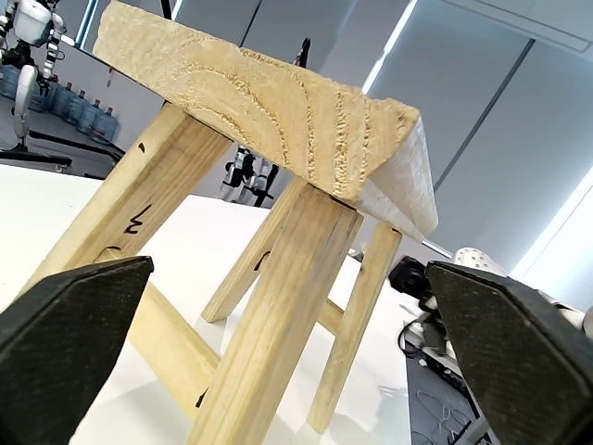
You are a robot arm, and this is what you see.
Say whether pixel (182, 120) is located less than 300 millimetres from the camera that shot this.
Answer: yes
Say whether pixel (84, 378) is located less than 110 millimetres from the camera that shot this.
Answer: yes
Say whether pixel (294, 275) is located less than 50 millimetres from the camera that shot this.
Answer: no
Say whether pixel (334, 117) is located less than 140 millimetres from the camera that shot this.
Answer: yes
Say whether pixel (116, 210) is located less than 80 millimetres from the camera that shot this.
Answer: no
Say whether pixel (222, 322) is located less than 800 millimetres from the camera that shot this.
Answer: yes
